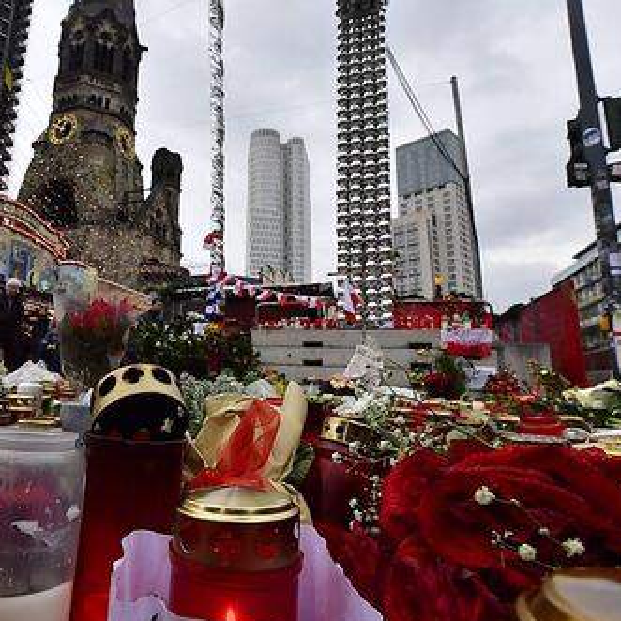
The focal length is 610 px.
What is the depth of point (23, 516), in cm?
34.9
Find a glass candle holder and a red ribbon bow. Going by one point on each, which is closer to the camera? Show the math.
Glass candle holder: at (237, 558), depth ≈ 29.2 cm
Red ribbon bow: at (244, 451), depth ≈ 52.1 cm
Compare the depths: 29.2 < 52.1
Closer: glass candle holder
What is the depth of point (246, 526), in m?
0.29
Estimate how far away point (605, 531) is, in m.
0.33
